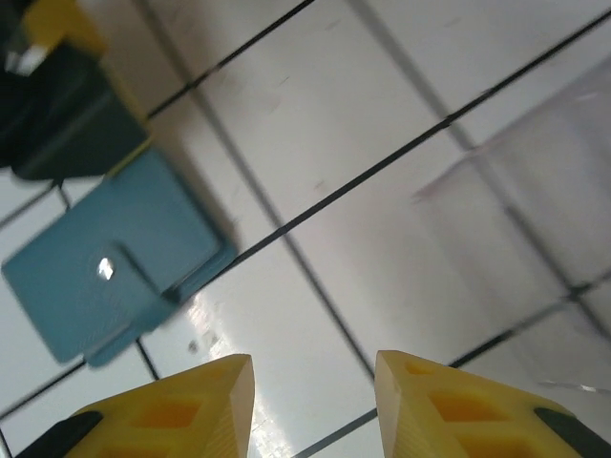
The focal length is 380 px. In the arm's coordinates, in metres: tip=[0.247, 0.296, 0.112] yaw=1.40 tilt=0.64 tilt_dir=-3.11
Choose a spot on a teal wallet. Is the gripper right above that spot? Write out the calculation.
Teal wallet: pixel (113, 267)
Spot straight below the gripper: (342, 332)
Offset right in the image ≈ -0.114 m
Offset up in the image ≈ 0.034 m
Image right, in the arm's axes = (cos(yaw), sin(yaw)) = (cos(1.40), sin(1.40)) = (0.170, 0.985)
Image up, in the arm's axes = (-sin(yaw), cos(yaw)) = (-0.985, 0.170)
Move = offset right × image right + offset up × image up = -0.114 × (0.170, 0.985) + 0.034 × (-0.985, 0.170) = (-0.053, -0.107) m
Target = tip + move = (0.247, 0.296) + (-0.053, -0.107) = (0.194, 0.189) m
Length of the move = √((-0.053)² + (-0.107)²) = 0.119 m
Lined up (within 0.02 m)? 0.119 ≥ 0.02, so no
